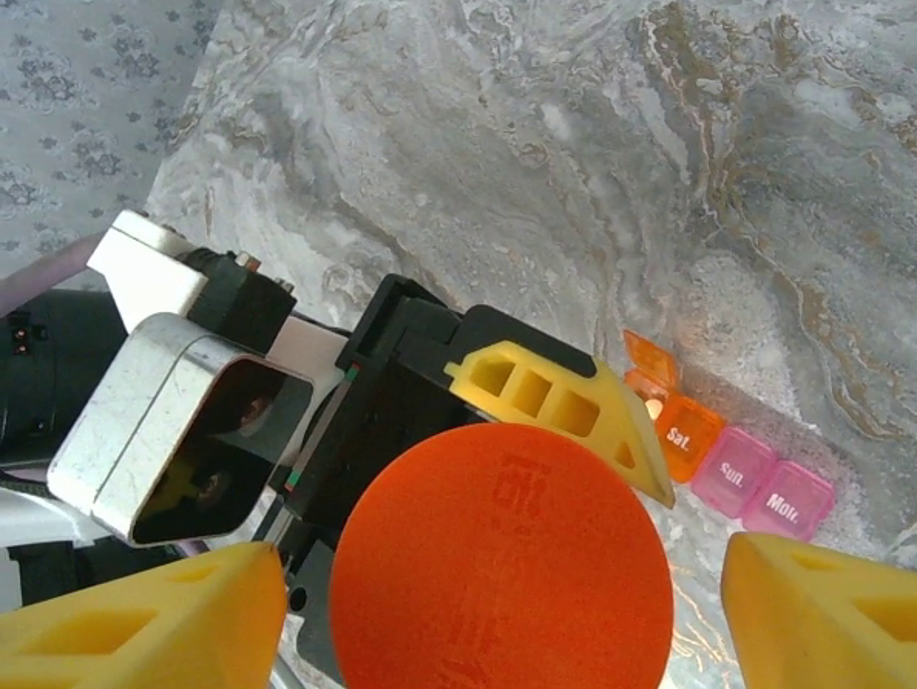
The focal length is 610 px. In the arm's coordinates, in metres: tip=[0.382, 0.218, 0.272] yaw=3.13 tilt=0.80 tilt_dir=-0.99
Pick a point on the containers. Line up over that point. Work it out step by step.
Containers: at (726, 458)
Going straight down, the gripper lands at: (502, 565)
Error right in the image ~ -0.006 m (as if seen from straight overhead; perspective puts the point's pixel right of the landing spot)
Error up in the image ~ 0.014 m
Image right, in the arm's axes = (cos(yaw), sin(yaw)) = (cos(3.13), sin(3.13)) = (-1.000, 0.012)
Image up, in the arm's axes = (-sin(yaw), cos(yaw)) = (-0.012, -1.000)
Move = error right * image right + error up * image up = -0.006 * (-1.000, 0.012) + 0.014 * (-0.012, -1.000) = (0.006, -0.014) m
Goal = tip + move = (0.382, 0.218) + (0.006, -0.014) = (0.388, 0.204) m
Length of the move = sqrt(0.006**2 + (-0.014)**2) = 0.015 m
Lined up before the move (within 0.02 m)? 0.015 < 0.02, so yes
